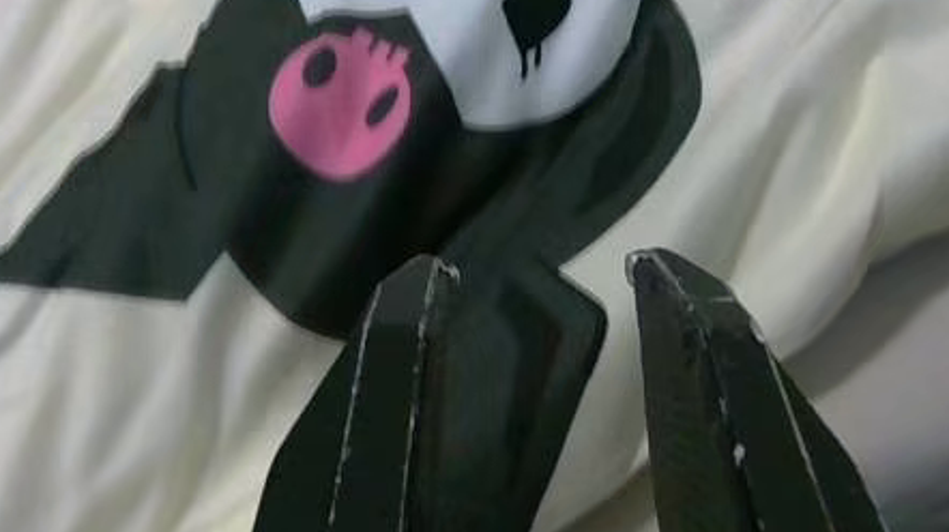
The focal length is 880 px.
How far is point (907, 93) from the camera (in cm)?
20.1
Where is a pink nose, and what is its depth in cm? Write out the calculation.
Position in the image: (340, 89)
Edge pixels: (309, 168), (372, 35)
Span in the image = sqrt((372 - 309)^2 + (168 - 35)^2) = 147 px
True span: about 3.9 cm
Depth = focal length * true span / span in the image = 880 * 3.9 / 147 = 23.3 cm
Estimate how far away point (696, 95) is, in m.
0.216
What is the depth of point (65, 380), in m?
0.213
